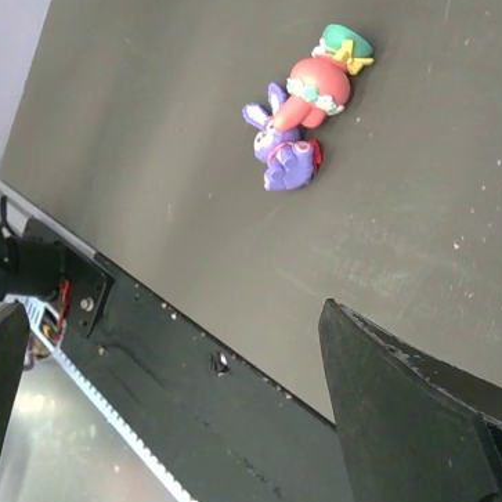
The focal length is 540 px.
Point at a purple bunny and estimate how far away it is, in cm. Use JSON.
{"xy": [292, 159], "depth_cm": 36.8}
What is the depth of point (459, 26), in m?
0.33
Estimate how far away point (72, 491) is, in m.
0.54
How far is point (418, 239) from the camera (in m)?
0.33
